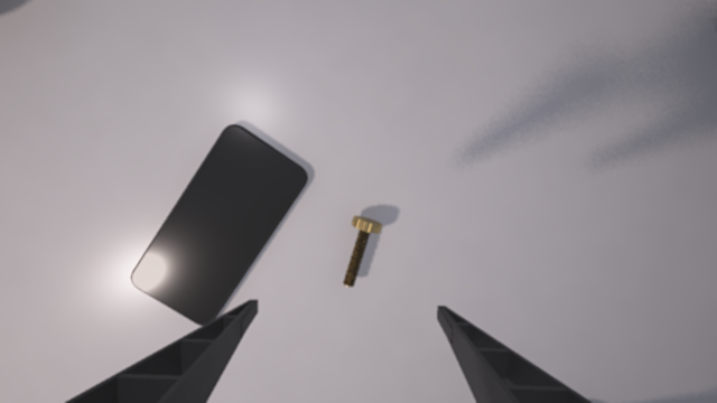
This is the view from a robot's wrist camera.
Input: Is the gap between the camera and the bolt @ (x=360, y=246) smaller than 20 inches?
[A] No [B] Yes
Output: [B]
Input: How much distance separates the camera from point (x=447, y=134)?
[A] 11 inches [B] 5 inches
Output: [A]
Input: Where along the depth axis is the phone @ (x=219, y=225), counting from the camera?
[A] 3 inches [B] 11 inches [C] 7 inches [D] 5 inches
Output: [B]
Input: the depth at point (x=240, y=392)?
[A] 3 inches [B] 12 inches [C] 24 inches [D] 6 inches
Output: [B]
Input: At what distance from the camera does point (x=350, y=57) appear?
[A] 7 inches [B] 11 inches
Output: [B]
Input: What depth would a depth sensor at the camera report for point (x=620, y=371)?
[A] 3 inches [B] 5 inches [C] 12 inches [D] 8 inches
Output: [C]
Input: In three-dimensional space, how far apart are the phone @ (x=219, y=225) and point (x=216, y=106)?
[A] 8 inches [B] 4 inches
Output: [B]
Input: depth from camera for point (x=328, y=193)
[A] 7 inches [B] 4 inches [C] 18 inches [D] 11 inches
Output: [D]
